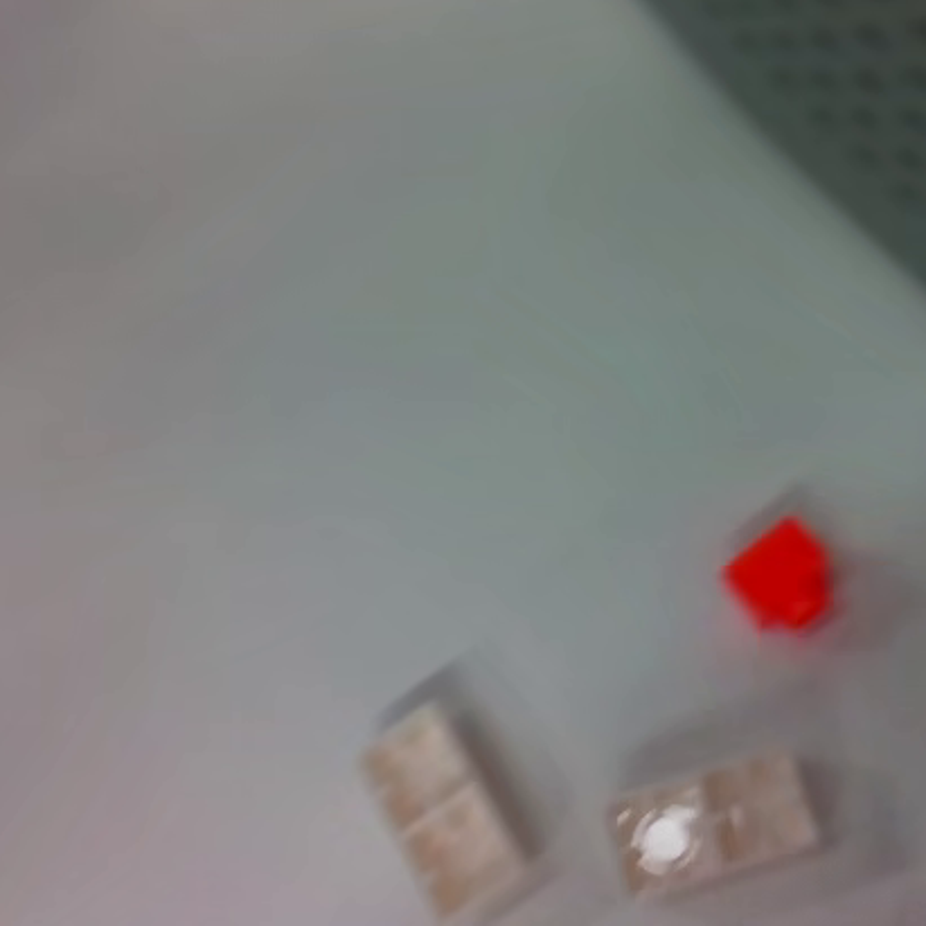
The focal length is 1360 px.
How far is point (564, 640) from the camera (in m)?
0.247
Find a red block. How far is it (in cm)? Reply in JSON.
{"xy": [776, 577], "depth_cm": 23.3}
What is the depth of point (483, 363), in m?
0.270
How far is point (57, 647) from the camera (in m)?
0.260
